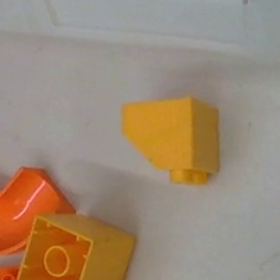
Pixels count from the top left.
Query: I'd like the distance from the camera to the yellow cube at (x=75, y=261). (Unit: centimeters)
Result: 23.1 centimeters.
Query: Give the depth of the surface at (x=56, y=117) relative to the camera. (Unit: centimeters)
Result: 28.9 centimeters.
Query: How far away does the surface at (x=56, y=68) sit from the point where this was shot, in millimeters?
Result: 293 millimeters.
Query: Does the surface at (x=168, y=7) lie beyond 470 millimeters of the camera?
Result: No.
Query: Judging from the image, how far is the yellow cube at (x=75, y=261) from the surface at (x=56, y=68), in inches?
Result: 4.4 inches.
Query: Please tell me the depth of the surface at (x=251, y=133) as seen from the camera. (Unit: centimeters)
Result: 24.5 centimeters.
